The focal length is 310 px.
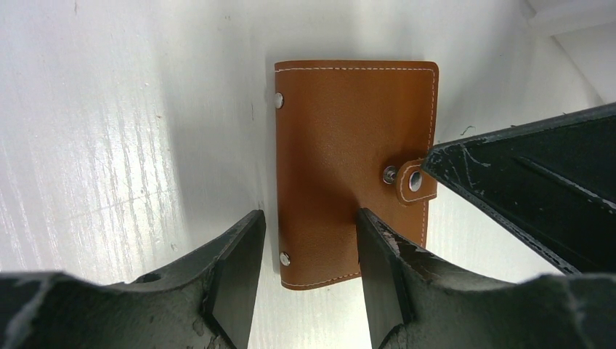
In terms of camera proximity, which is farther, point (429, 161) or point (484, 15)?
point (484, 15)

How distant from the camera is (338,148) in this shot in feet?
0.461

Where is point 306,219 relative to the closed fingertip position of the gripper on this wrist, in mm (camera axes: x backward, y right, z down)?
(5, -1, 2)

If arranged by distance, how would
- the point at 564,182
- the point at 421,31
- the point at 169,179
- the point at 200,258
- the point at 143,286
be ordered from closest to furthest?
the point at 143,286 < the point at 200,258 < the point at 564,182 < the point at 169,179 < the point at 421,31

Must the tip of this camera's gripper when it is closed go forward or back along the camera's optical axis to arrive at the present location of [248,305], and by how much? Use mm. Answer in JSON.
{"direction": "back", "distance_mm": 39}

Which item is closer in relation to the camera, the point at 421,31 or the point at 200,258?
the point at 200,258

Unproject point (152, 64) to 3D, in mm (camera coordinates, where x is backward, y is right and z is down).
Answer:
(-125, -65, -45)

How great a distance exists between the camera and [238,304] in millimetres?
96

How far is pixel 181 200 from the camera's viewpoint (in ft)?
0.456

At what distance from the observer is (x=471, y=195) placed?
0.128 meters

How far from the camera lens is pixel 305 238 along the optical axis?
147mm

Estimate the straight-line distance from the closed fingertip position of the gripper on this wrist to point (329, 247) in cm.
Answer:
1.9

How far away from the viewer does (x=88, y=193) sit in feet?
0.417

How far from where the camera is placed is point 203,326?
2.62 inches

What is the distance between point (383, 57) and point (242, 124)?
0.253 feet

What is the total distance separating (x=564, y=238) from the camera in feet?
0.354

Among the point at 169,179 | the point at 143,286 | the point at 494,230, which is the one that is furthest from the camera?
the point at 494,230

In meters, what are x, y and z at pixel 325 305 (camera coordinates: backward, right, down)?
(-0.175, 0.007, 0.072)

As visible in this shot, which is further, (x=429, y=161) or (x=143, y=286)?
(x=429, y=161)

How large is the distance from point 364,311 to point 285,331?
0.157 feet

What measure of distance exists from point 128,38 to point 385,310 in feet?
0.439

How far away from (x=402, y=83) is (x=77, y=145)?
139mm

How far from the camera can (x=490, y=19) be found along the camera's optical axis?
0.560 ft

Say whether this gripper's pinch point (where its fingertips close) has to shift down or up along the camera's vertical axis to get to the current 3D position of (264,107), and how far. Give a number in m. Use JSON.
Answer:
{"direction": "up", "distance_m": 0.050}

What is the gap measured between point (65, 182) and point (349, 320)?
0.156 metres

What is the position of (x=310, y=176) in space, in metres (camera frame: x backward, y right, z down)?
(-0.140, -0.001, 0.000)

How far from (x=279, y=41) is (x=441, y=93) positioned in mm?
92
